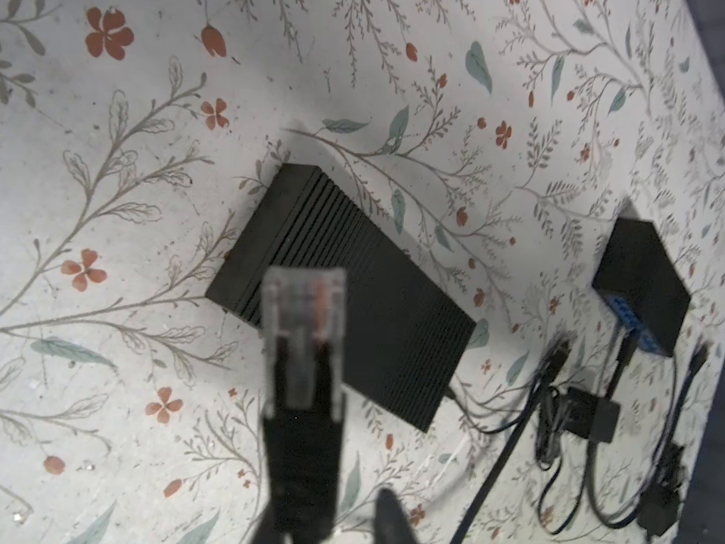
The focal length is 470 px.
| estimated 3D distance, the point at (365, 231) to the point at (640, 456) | 496 mm. |
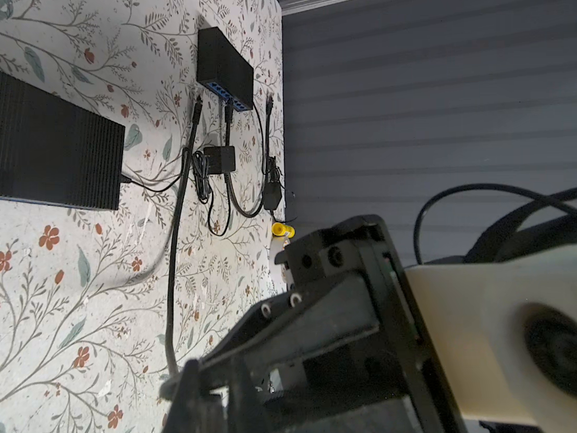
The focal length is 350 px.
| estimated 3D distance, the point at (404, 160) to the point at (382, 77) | 180 mm. |
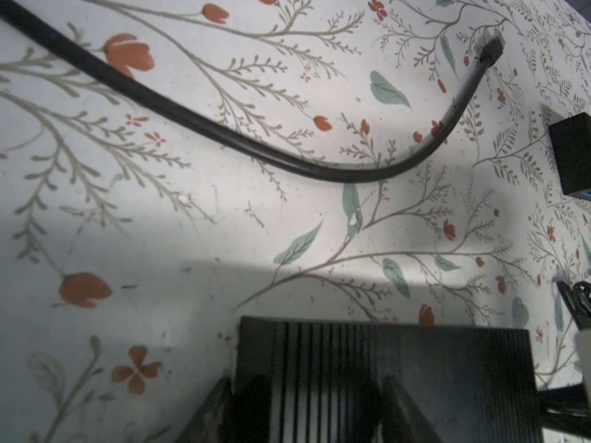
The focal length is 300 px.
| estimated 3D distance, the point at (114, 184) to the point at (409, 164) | 136 mm. |
